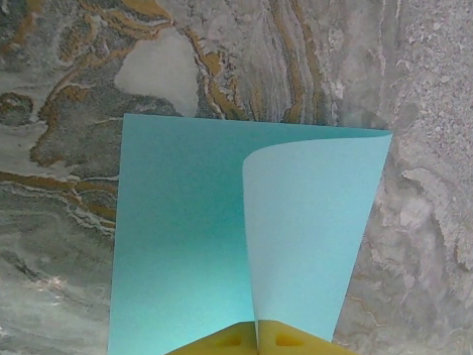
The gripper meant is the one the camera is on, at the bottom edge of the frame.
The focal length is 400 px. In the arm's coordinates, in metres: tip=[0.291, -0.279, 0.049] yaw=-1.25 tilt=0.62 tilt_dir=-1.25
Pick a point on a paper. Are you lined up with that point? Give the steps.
Paper: pixel (306, 180)
Going straight down, the gripper lands at: (190, 273)
Error right in the image ≈ 0.043 m
Error up in the image ≈ 0.019 m
Image right, in the arm's axes = (cos(yaw), sin(yaw)) = (cos(-1.25), sin(-1.25)) = (0.315, -0.949)
Image up, in the arm's axes = (-sin(yaw), cos(yaw)) = (0.949, 0.315)
Move = error right * image right + error up * image up = 0.043 * (0.315, -0.949) + 0.019 * (0.949, 0.315) = (0.032, -0.035) m
New position = tip + move = (0.291, -0.279) + (0.032, -0.035) = (0.323, -0.314) m
Length of the move = sqrt(0.032^2 + (-0.035)^2) = 0.047 m
Lined up (within 0.02 m)? 0.047 >= 0.02, so no
